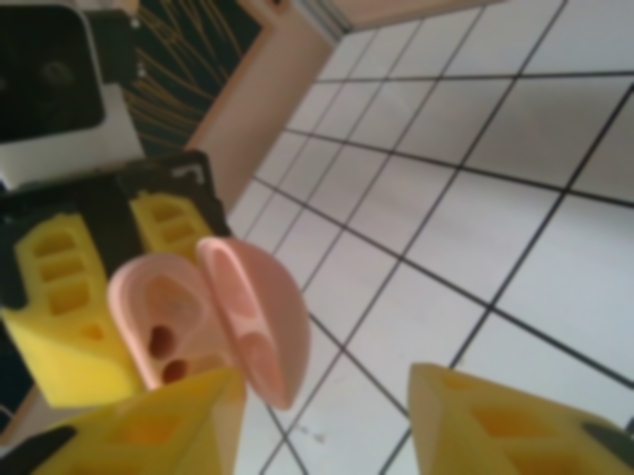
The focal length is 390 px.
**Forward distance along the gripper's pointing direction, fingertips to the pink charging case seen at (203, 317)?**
0.012 meters

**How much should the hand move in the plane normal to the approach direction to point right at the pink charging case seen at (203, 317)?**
left 0.031 meters / up 0.011 meters

